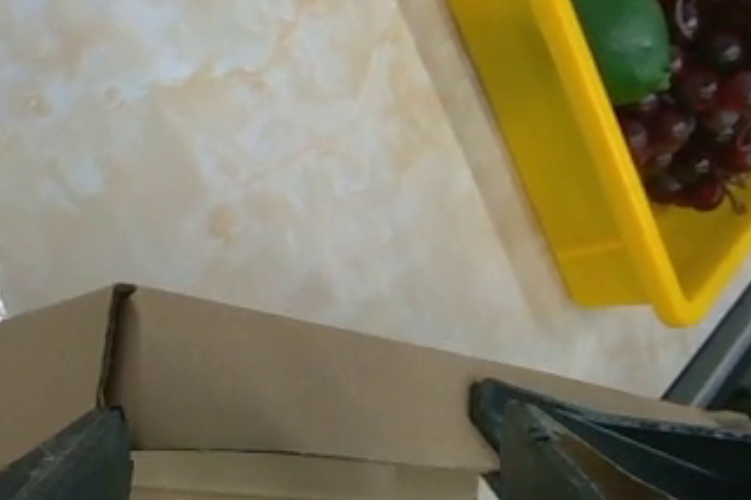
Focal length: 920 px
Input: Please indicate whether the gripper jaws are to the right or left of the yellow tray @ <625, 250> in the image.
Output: left
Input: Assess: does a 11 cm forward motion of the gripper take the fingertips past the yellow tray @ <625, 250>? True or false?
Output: false
